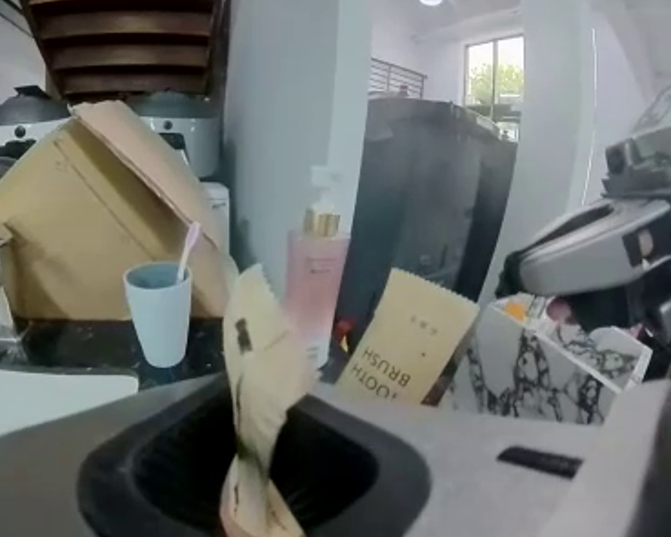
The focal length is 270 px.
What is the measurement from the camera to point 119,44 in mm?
1192

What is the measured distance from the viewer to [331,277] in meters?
0.320

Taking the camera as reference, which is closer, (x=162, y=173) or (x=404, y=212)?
(x=162, y=173)

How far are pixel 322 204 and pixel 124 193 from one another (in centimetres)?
24.6

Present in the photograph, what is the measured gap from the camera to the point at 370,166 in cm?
84.6

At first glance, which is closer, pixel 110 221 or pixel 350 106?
pixel 110 221

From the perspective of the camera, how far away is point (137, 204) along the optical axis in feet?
0.917

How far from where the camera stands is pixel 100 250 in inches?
10.91

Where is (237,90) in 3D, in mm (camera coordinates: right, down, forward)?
(-596, -1210, 1537)

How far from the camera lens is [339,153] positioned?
0.649m

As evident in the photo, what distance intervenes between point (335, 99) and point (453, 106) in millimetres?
405

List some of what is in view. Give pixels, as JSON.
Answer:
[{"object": "window", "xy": [493, 75]}, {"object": "paper packet", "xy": [253, 366]}]

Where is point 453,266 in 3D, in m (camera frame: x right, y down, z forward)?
(0.468, -0.003, 1.113)

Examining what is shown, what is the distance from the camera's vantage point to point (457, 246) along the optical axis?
1.087 m

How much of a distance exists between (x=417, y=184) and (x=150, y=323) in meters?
0.833

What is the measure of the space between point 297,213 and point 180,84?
77.91 inches

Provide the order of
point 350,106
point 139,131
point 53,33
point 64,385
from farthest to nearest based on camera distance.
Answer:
point 53,33, point 350,106, point 139,131, point 64,385

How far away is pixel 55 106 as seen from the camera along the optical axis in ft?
2.284
